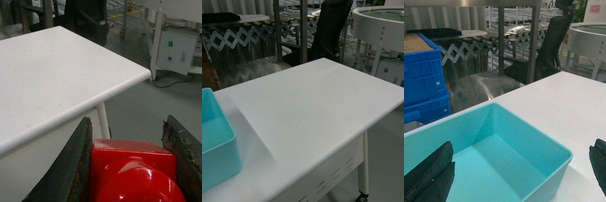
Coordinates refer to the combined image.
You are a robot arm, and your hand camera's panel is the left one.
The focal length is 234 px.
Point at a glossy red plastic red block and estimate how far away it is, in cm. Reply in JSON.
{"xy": [134, 176], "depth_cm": 6.9}
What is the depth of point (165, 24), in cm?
179.7
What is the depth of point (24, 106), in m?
0.524
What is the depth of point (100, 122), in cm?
78.7
